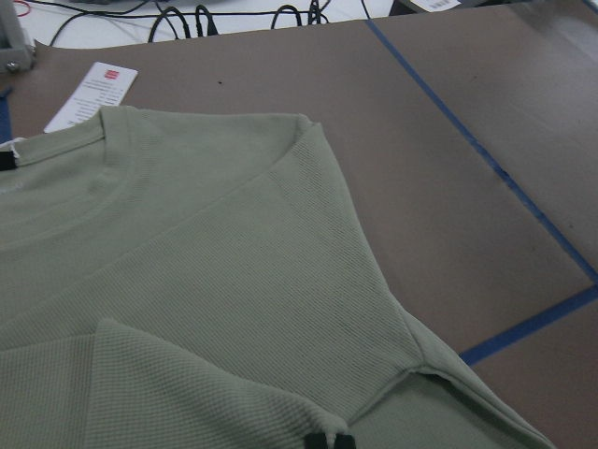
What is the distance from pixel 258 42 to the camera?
47.4 centimetres

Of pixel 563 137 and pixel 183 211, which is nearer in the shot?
pixel 183 211

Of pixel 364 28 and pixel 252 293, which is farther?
pixel 364 28

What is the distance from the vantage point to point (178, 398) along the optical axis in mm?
227

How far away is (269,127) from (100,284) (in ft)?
0.65

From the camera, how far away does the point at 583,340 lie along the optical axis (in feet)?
1.04

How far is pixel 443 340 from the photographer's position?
0.987 feet

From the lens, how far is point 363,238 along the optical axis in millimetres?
331

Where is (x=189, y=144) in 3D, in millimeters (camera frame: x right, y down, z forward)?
(-93, -70, 368)

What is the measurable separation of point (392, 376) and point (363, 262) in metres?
0.08

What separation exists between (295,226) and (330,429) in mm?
171

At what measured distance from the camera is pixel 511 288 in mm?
335

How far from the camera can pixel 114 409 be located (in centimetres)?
23.1

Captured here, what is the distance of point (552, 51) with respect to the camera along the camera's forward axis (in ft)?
1.88

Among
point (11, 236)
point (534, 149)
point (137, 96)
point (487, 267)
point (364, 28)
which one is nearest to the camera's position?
point (11, 236)

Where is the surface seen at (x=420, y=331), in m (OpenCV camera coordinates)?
(0.080, 0.069, 0.289)

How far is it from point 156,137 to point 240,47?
0.16 m

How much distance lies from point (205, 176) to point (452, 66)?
1.099 ft

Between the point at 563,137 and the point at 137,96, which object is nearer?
the point at 137,96

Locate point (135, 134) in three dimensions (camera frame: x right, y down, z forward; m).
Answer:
(-0.136, -0.077, 0.360)

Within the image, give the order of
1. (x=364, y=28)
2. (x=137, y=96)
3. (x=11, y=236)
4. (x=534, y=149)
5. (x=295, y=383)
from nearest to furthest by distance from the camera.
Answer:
(x=295, y=383), (x=11, y=236), (x=137, y=96), (x=534, y=149), (x=364, y=28)

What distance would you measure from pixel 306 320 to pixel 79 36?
54.5cm

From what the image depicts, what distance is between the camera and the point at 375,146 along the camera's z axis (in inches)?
16.02
